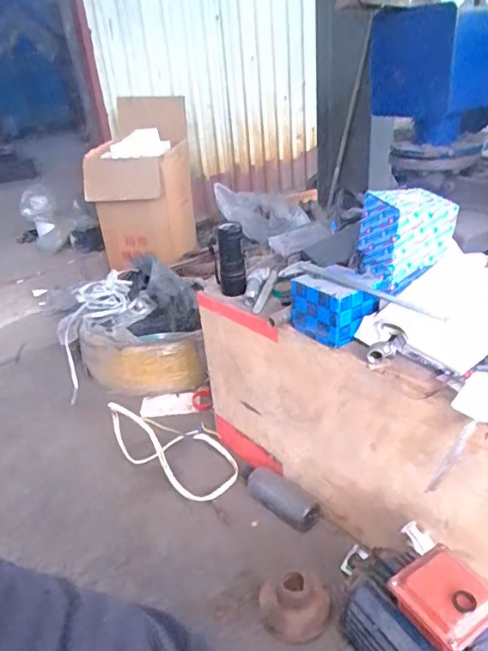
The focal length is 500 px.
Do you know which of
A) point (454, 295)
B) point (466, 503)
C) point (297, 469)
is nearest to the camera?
point (466, 503)

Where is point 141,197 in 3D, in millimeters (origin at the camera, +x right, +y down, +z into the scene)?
(-365, -454, 1782)

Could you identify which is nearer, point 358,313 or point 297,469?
point 358,313

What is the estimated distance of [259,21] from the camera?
2490 millimetres

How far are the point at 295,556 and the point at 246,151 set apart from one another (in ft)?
7.31

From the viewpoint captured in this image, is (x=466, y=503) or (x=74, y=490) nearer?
(x=466, y=503)

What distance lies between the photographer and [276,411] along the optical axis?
3.274 feet

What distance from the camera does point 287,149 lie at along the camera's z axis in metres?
2.80

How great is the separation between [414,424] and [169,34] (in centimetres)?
218.6

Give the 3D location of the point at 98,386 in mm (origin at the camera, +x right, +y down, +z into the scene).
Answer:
(-405, 168, 1391)

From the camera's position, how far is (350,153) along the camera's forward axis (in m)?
2.27

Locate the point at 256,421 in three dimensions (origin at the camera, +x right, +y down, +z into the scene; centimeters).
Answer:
(2.6, 20.0, 104.8)

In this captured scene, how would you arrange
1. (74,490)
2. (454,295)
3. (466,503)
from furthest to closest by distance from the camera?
(74,490), (454,295), (466,503)

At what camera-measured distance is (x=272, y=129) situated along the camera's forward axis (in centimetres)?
276.9

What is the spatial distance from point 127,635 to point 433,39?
128.1cm

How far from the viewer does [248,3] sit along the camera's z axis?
248.4 cm

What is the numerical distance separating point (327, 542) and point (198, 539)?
0.822ft

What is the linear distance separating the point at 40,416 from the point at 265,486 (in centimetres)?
64.6

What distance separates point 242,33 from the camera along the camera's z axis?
2.51 m

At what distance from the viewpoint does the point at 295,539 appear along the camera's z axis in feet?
3.13

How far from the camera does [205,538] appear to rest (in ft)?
3.21

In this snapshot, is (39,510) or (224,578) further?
(39,510)

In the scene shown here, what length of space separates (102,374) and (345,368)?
31.76 inches
